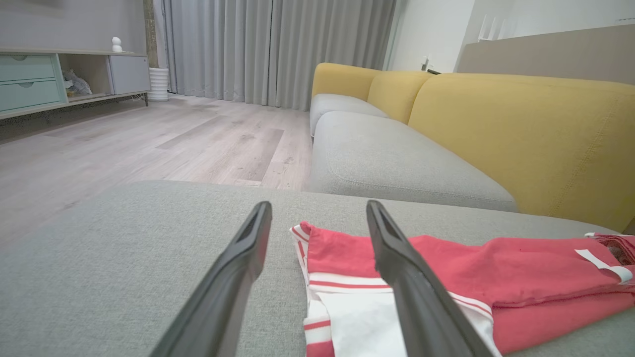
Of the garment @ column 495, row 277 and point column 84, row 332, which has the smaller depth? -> Point column 84, row 332
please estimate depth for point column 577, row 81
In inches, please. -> Approx. 25.5 inches
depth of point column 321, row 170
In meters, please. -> Approx. 0.719 meters
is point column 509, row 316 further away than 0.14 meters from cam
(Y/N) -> Y
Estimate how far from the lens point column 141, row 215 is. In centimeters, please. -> Approx. 31.3 centimeters
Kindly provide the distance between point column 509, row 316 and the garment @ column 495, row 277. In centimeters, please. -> Approx. 4.1 centimeters
